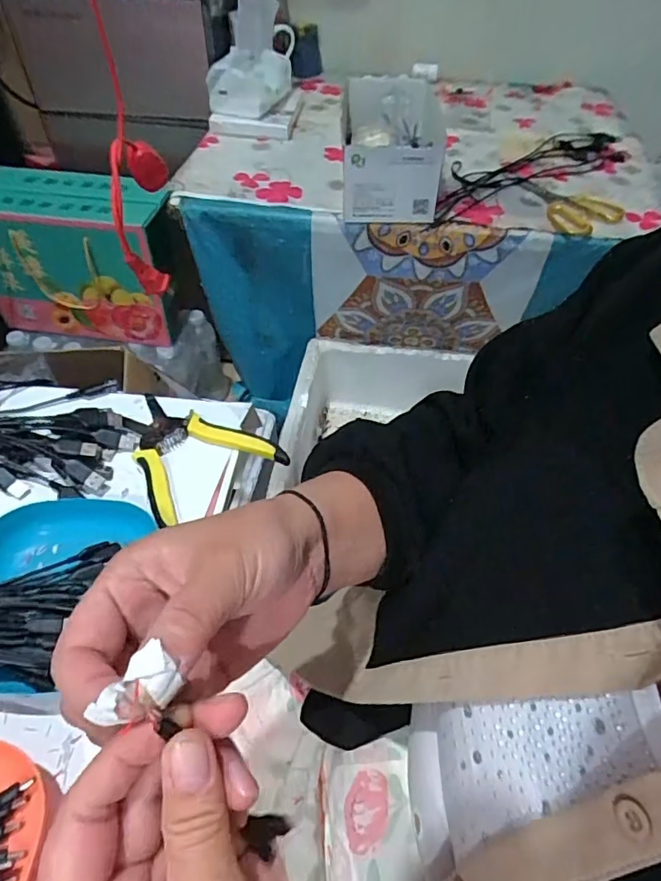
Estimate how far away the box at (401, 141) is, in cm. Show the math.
Opposite edges: (394, 76), (394, 223)
Actual span ≈ 20.5 cm
Apparent span = 223 - 76 = 147 px
Focal length ≈ 540 px
Distance from the camera = focal length · actual span / apparent span = 540 · 20.5 / 147 = 75.3 cm
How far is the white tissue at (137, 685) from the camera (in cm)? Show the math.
Opposite edges: (159, 640), (88, 721)
Actual span ≈ 3.6 cm
Apparent span = √((159 - 88)² + (721 - 640)²) = 108 px
Distance from the camera = focal length · actual span / apparent span = 540 · 3.6 / 108 = 18.0 cm
